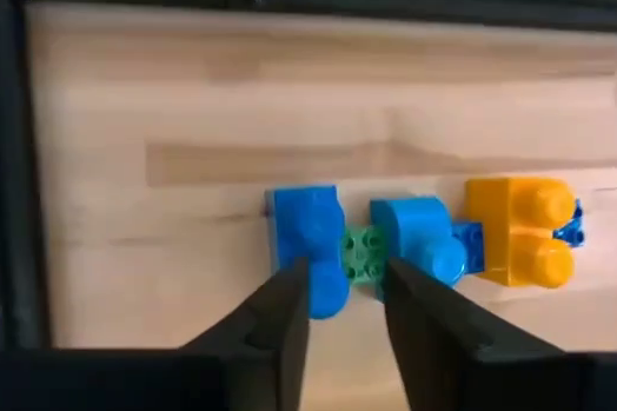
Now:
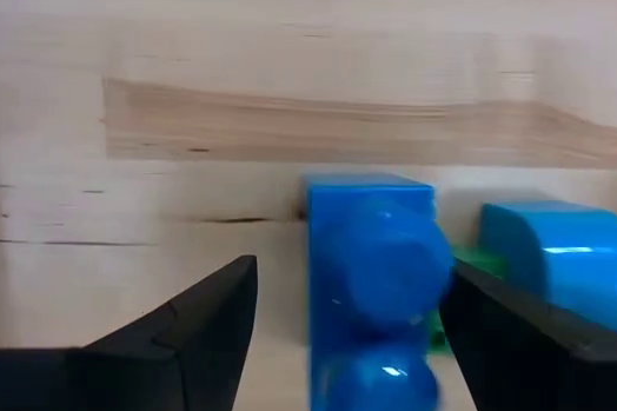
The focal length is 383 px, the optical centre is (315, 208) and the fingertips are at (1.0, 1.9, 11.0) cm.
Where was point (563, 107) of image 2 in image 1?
[409, 143]
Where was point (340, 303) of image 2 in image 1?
[296, 243]
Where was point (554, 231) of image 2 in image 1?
[402, 208]
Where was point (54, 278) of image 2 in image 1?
[114, 265]
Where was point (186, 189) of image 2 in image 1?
[197, 202]
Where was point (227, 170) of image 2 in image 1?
[222, 189]
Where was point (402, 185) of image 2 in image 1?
[320, 185]
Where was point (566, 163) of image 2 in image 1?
[413, 173]
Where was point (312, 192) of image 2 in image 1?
[276, 192]
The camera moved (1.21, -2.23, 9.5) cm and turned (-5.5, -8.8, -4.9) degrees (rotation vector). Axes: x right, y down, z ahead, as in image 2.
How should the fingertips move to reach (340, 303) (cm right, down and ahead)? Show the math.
In image 1: (296, 243)
Lens distortion: small
Without the rotation = (296, 243) rotated by (5.5, 8.8, 4.9) degrees = (354, 207)
Disparity in y = 207 - 303 = -96 px
Pixels from centre = 207 - 208 = -1 px
Depth = (focal length * move down - pixels from centre * move ahead) / disparity = (383 * (-2.23) - (-1) * 9.5) / (-96) = (-854.09 - (-9.5)) / (-96) = -844.59 / (-96) = 8.8 cm
Right of the camera = (x - centre x) * depth / focal length = (340 - 315) * 8.8 / 383 = 0.6 cm
Down from the camera = (y - centre y) * depth / focal length = (303 - 208) * 8.8 / 383 = 2.2 cm
From the fingertips = (right, down, depth) - fingertips = (0.6, 2.2, 8.8) - (1.0, 1.9, 11.0) = (-0.4, 0.3, -2.2) cm
Would the fingertips close on that exact spot? yes
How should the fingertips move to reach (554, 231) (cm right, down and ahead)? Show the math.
In image 1: (402, 208)
Lens distortion: small
Without the rotation = (402, 208) rotated by (5.5, 8.8, 4.9) degrees = (468, 181)
Disparity in x = 468 - 554 = -86 px
Pixels from centre = 468 - 315 = 153 px
Depth = (focal length * move right - pixels from centre * move ahead) / disparity = (383 * 1.21 - 153 * 9.5) / (-86) = (463.43 - 1453.5) / (-86) = -990.07 / (-86) = 11.5 cm
Right of the camera = (x - centre x) * depth / focal length = (554 - 315) * 11.5 / 383 = 7.2 cm
Down from the camera = (y - centre y) * depth / focal length = (231 - 208) * 11.5 / 383 = 0.7 cm
From the fingertips = (right, down, depth) - fingertips = (7.2, 0.7, 11.5) - (1.0, 1.9, 11.0) = (6.2, -1.2, 0.5) cm
Would the fingertips close on that exact spot? no
